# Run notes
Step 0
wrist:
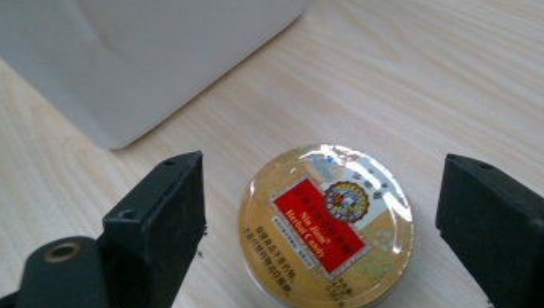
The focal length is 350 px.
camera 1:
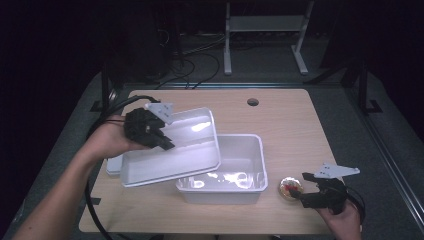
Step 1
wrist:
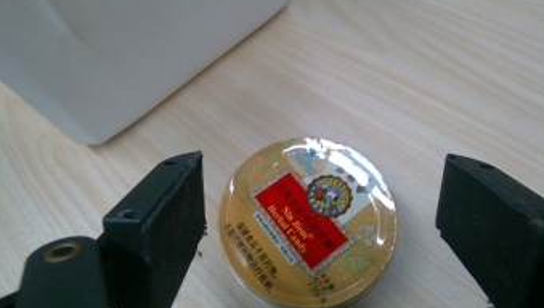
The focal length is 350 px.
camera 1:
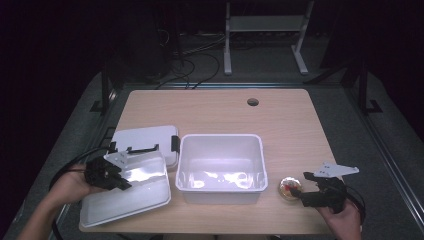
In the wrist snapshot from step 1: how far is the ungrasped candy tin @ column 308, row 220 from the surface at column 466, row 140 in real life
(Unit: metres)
approx. 0.099 m
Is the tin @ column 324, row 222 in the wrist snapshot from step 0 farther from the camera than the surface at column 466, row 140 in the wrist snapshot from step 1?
no
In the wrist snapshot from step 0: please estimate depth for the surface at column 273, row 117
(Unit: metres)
approx. 0.195 m
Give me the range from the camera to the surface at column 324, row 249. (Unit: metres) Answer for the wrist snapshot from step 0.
approx. 0.131 m
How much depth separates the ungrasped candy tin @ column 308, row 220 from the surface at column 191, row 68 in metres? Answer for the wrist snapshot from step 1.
approx. 0.064 m
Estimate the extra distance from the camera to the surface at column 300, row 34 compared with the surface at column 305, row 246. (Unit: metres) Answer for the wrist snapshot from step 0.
approx. 0.096 m
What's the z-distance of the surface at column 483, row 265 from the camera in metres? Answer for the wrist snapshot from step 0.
approx. 0.078 m
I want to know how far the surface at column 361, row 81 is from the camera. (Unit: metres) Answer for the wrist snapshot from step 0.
approx. 0.203 m
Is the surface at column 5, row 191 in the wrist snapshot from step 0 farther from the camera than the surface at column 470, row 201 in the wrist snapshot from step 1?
yes
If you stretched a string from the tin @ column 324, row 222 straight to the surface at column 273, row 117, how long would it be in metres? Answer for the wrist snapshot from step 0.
approx. 0.078 m
